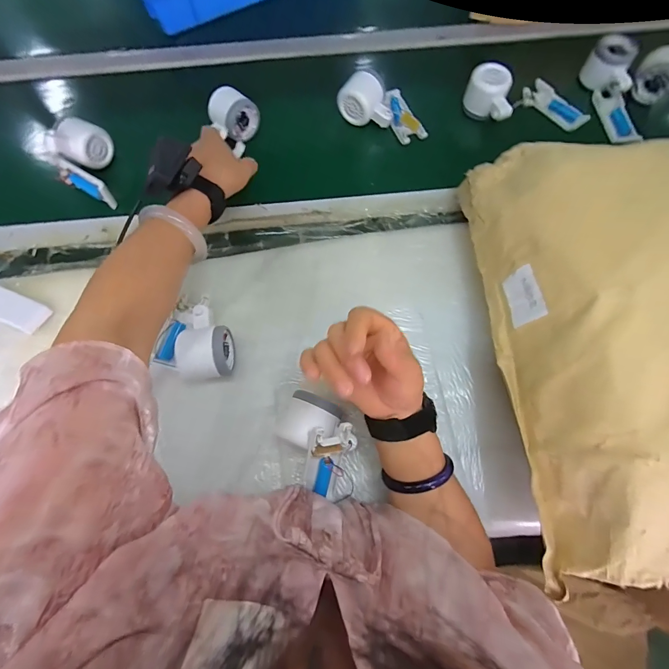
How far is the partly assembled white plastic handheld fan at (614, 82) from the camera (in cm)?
55.0
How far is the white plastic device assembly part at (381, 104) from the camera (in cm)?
54.5
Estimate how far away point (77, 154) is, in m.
0.475
